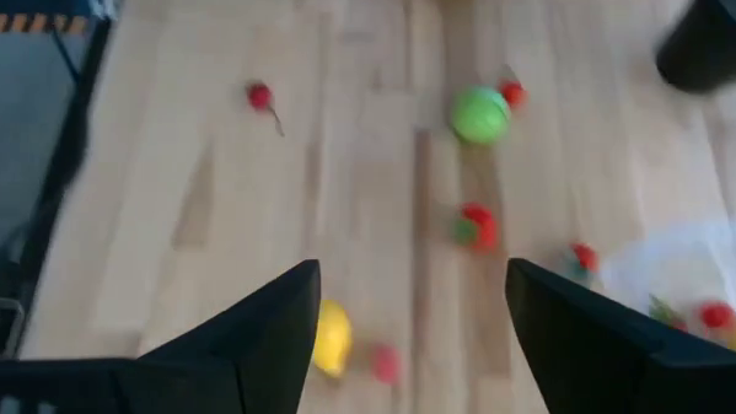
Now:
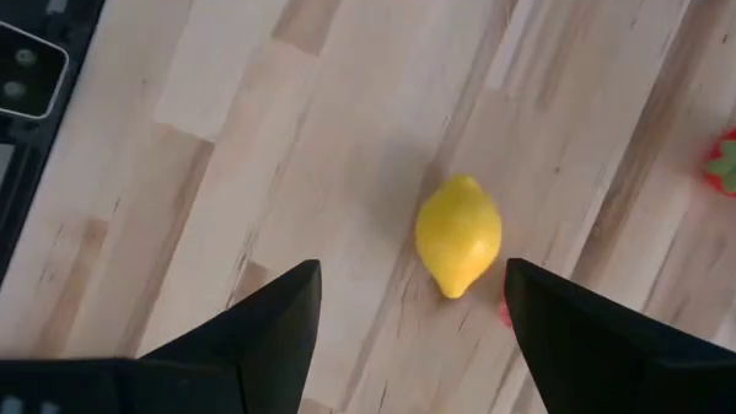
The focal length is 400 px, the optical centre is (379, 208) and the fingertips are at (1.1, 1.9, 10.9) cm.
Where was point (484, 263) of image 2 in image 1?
[344, 343]
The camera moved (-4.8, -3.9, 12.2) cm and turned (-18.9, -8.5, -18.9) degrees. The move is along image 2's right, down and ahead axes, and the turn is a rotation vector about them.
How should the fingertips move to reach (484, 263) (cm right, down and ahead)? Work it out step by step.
Match in image 1: (344, 343)
Lens distortion: small
With the camera's turn undone = (344, 343) rotated by (18.9, 8.5, 18.9) degrees = (385, 200)
Shift in x = 385 - 484 = -99 px
Pixels from centre = 385 - 379 = 6 px
Depth = (focal length × move right - pixels from centre × move ahead) / shift = (400 × (-4.8) - 6 × 12.2) / (-99) = (-1920 - 73.2) / (-99) = -1993.2 / (-99) = 20.1 cm
Right of the camera = (x - centre x) × depth / focal length = (484 - 379) × 20.1 / 400 = 5.3 cm
Down from the camera = (y - centre y) × depth / focal length = (263 - 208) × 20.1 / 400 = 2.8 cm
Offset = (right, down, depth) - fingertips = (5.3, 2.8, 20.1) - (1.1, 1.9, 10.9) = (4.2, 0.9, 9.2) cm
Between the fingers? no
